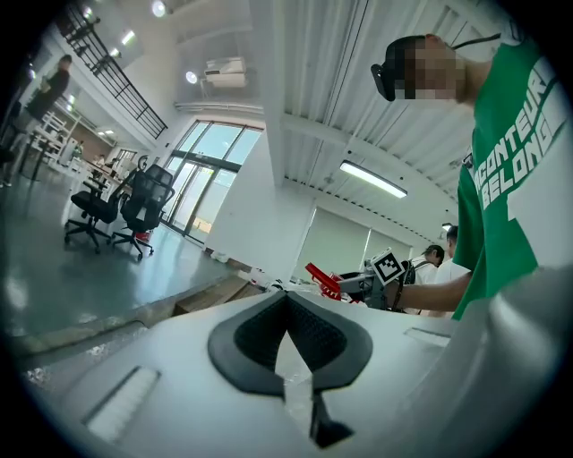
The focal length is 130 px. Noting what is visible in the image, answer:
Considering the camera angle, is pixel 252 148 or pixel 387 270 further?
pixel 252 148

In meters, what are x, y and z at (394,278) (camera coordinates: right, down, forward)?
(0.248, 0.122, 0.245)

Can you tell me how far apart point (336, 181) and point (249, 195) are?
2.208 meters

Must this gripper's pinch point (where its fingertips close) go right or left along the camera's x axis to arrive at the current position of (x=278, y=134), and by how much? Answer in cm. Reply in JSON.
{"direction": "left", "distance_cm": 10.3}

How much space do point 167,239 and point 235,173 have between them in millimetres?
2652

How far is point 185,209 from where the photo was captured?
12.324 ft

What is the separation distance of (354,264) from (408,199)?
2086 mm

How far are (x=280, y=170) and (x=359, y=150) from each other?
1.756m

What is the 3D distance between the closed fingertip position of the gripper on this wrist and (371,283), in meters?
0.279

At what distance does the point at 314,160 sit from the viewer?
2.400 metres

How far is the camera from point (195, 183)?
3.906 m

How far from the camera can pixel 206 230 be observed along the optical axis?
3638mm

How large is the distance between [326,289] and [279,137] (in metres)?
2.173

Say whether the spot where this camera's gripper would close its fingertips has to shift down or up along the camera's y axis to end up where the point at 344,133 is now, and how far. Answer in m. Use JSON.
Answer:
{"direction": "up", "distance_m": 1.303}

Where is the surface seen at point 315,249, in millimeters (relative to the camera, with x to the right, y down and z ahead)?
(791, 628, 3419)

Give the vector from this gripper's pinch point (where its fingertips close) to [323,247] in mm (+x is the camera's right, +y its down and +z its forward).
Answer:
(1002, 533, 3320)

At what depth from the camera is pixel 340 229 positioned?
11.526 feet

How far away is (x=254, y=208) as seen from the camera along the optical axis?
3439mm

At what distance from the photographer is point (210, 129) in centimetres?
429.9

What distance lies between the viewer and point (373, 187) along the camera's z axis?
7.799 ft

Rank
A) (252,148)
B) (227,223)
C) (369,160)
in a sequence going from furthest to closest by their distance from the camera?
1. (252,148)
2. (227,223)
3. (369,160)

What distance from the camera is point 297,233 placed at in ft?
11.092

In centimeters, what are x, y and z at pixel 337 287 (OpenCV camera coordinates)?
(13.3, 16.1, 31.4)

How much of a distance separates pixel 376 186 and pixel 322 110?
5.799 ft

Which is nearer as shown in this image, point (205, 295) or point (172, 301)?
point (172, 301)

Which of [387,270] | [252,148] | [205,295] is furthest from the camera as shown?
[252,148]
